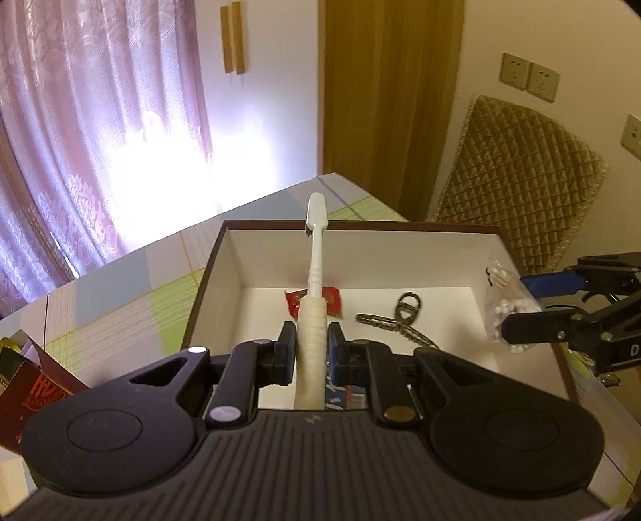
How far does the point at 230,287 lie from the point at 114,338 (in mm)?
193

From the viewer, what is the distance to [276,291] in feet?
1.319

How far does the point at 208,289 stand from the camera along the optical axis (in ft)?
0.896

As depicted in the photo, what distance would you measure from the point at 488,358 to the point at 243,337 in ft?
1.027

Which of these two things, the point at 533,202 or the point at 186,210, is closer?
the point at 533,202

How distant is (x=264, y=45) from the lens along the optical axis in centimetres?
57.8

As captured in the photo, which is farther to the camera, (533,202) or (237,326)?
(533,202)

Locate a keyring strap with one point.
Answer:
(401, 317)

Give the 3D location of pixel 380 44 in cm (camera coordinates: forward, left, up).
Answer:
(49.7, -13.9, 44.2)

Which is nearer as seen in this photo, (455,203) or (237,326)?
(237,326)

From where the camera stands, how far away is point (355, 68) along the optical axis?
506mm

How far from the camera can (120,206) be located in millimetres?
1158

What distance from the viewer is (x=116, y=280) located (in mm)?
408

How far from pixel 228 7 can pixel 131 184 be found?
0.884 meters

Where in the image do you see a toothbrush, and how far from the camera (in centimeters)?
(315, 281), 16.2 centimeters

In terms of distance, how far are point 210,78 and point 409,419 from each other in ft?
3.879

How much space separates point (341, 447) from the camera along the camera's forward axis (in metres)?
0.050

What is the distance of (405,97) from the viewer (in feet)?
2.084

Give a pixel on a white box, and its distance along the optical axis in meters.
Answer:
(224, 289), 0.326 meters

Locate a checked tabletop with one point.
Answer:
(132,297)

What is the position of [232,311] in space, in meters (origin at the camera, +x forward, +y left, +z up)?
(0.355, 0.101, -0.068)
